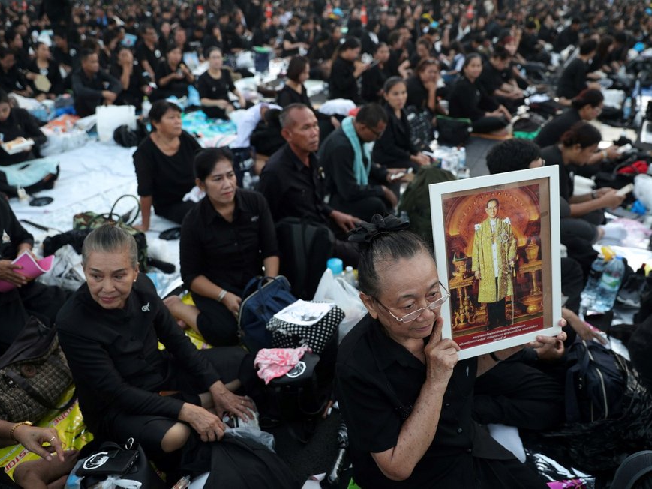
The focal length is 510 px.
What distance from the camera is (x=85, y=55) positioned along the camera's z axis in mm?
7952

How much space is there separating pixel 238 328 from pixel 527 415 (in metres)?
1.85

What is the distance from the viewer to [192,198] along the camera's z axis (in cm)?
527

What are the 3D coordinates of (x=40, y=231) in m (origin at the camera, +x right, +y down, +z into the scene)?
(-2.84, -0.13, 5.15)

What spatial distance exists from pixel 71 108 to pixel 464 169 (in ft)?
21.3

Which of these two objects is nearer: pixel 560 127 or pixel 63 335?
pixel 63 335

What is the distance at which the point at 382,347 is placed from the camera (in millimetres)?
1793

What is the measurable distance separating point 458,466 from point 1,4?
81.8ft

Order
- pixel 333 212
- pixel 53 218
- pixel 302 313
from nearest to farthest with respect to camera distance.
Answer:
pixel 302 313 → pixel 333 212 → pixel 53 218

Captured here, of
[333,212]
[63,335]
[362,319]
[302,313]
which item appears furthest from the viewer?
[333,212]

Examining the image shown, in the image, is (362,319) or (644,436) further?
(644,436)

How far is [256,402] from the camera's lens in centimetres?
318

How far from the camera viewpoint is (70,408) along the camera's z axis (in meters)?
3.21

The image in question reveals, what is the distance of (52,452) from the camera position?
2.69 meters

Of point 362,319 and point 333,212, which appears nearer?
point 362,319

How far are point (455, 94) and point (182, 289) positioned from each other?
5376 millimetres

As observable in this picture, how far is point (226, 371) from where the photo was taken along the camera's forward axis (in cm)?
321

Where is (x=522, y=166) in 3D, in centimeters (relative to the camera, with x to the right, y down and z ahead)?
(137, -54, 356)

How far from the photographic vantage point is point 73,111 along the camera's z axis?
852cm

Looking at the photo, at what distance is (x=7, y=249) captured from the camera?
11.9 ft

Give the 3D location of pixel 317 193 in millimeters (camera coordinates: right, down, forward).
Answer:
(-70, -431, 4368)

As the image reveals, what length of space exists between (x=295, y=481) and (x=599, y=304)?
2.80 m

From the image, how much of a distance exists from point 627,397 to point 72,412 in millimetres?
3150
